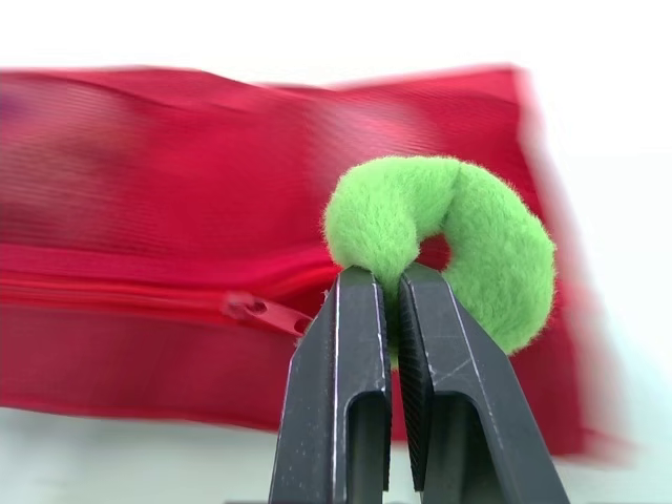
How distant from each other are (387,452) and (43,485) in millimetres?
113

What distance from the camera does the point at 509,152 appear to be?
7.18 inches

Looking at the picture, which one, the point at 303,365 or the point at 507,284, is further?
the point at 507,284

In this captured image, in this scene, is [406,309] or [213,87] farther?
[213,87]

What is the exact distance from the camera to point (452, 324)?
2.64 inches

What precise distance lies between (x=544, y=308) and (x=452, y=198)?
0.03 m

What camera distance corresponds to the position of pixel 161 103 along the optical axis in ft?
0.64

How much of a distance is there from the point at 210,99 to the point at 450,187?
0.14 m

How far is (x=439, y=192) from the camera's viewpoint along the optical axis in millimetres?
101

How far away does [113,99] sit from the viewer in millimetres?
195

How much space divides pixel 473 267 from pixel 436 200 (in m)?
0.02

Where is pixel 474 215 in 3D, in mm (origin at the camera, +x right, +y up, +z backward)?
(33, 9, -98)

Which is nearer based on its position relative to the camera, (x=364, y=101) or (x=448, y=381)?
(x=448, y=381)

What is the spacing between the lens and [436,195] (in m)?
0.10

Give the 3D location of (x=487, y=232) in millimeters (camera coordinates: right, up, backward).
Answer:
(35, 4, -96)

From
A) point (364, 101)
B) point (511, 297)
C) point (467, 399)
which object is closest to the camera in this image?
point (467, 399)

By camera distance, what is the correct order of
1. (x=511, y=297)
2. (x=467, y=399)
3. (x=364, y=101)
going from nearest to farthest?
1. (x=467, y=399)
2. (x=511, y=297)
3. (x=364, y=101)

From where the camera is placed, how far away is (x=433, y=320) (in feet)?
0.22

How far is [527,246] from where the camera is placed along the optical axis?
9.3cm

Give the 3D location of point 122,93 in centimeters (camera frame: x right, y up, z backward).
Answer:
(-10.5, 7.7, -19.9)

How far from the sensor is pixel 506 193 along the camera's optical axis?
102 mm
